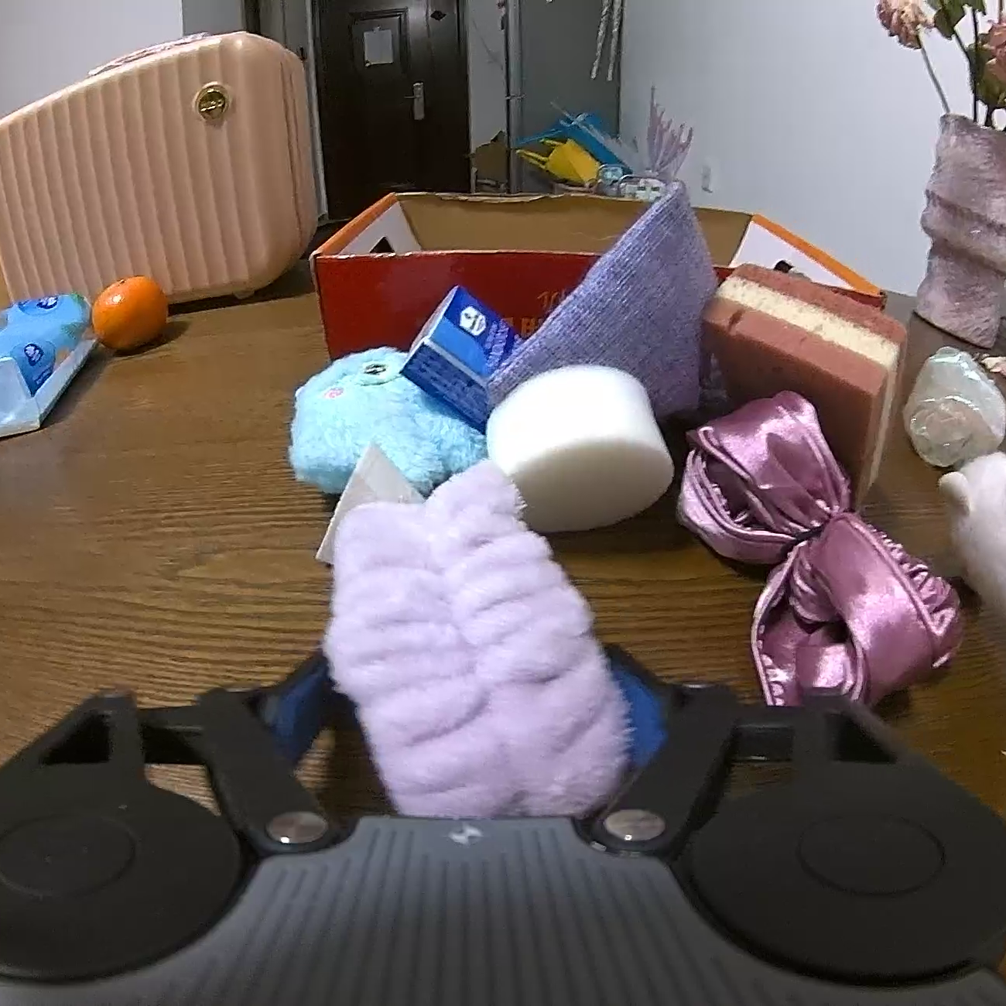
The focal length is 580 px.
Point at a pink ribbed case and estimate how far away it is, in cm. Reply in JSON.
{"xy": [107, 179], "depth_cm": 34.9}
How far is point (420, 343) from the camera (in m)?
0.205
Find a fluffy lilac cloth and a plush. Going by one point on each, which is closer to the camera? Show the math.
Fluffy lilac cloth: pixel (460, 641), depth ≈ 12.1 cm
Plush: pixel (361, 399), depth ≈ 22.1 cm
Compare the depths: 12.1 < 22.1
Closer: fluffy lilac cloth
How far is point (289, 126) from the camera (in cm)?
38.4
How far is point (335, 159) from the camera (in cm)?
391.5
